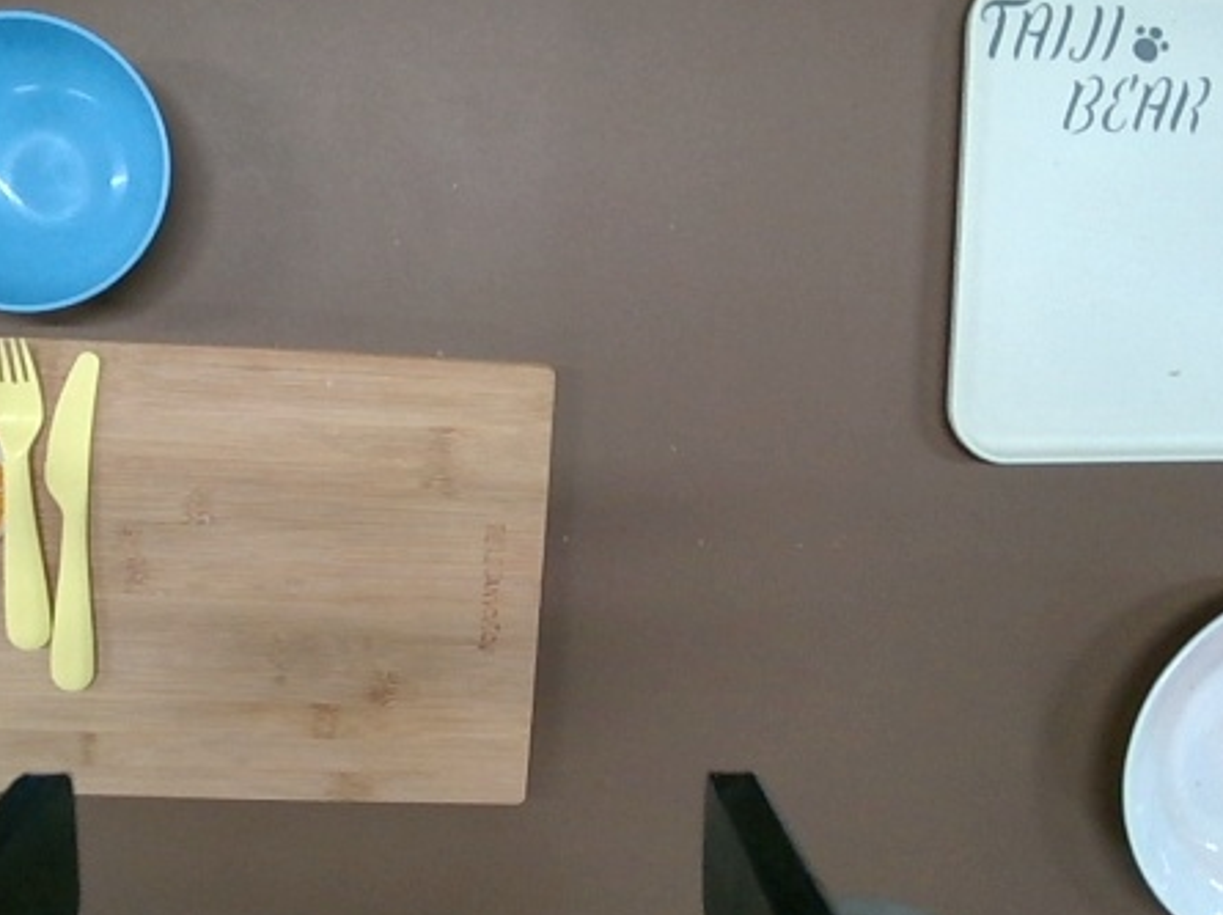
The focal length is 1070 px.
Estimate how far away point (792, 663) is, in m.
0.593
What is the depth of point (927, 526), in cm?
59.2
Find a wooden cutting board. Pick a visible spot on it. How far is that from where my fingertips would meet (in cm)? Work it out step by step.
Where the fingertips would meet: pixel (392, 796), depth ≈ 16.4 cm
Wooden cutting board: pixel (320, 520), depth ≈ 55.2 cm
Ahead = object depth - fingertip depth = 55.2 - 16.4 = 38.8 cm
Right of the fingertips ≈ -6.2 cm
Down from the fingertips ≈ 0.3 cm
Distance = sqrt(ahead^2 + right^2 + down^2) = sqrt(38.8^2 + (-6.2)^2 + 0.3^2) = 39.3 cm
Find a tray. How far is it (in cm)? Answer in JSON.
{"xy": [1144, 168], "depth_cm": 58.0}
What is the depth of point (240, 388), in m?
0.542
